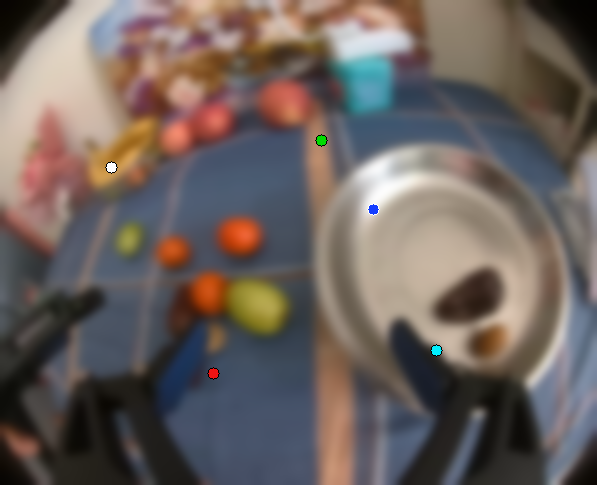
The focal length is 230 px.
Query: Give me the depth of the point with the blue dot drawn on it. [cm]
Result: 19.4 centimetres
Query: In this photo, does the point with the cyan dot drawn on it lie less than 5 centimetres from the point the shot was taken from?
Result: no
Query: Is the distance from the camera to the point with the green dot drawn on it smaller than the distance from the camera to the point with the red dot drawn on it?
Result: no
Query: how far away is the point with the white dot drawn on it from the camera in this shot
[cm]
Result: 30.6 centimetres
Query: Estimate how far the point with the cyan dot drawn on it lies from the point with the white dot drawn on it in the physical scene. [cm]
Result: 51.6 centimetres
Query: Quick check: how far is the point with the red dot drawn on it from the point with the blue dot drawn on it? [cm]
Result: 20.2 centimetres
